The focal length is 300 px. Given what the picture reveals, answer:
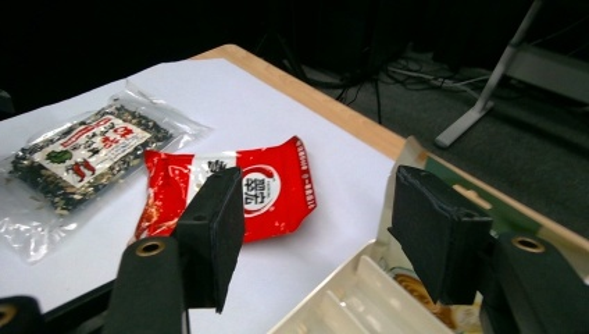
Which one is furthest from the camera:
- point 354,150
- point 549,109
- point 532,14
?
point 549,109

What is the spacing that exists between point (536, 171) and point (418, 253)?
65.31 inches

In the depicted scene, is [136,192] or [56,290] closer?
[56,290]

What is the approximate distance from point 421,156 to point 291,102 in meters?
0.354

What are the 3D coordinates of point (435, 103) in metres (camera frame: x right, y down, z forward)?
(0.803, -0.364, 1.698)

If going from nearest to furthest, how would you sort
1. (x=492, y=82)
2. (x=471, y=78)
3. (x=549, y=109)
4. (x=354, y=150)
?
(x=354, y=150) → (x=492, y=82) → (x=549, y=109) → (x=471, y=78)

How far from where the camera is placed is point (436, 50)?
197.6 cm

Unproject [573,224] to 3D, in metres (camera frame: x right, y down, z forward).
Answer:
(1.093, 0.221, 1.171)

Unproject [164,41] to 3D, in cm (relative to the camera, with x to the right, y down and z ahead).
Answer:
(-48.8, -48.0, 113.4)

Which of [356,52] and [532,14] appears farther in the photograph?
[356,52]

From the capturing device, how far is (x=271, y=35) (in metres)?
1.561

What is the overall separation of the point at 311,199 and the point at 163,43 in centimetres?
106.7

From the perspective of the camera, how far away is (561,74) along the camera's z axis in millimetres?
1286

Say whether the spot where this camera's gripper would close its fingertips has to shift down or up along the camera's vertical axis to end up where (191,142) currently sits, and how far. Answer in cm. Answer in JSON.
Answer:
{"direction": "up", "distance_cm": 4.7}

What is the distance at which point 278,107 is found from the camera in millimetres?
523

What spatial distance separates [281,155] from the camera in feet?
1.397

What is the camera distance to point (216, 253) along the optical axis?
6.9 centimetres

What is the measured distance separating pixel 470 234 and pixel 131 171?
16.76 inches

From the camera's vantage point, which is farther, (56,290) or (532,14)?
(532,14)

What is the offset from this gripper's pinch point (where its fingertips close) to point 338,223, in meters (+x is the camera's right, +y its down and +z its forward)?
(0.045, 0.059, 0.255)

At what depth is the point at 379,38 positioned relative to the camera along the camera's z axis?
5.438ft

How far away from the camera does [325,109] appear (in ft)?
1.805

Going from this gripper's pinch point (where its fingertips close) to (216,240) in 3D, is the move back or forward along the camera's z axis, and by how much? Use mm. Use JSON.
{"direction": "back", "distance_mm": 44}

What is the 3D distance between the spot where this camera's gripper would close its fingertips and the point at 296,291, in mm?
231

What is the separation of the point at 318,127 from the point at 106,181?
313 mm

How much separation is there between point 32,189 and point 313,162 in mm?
367

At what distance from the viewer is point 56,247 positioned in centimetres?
33.9
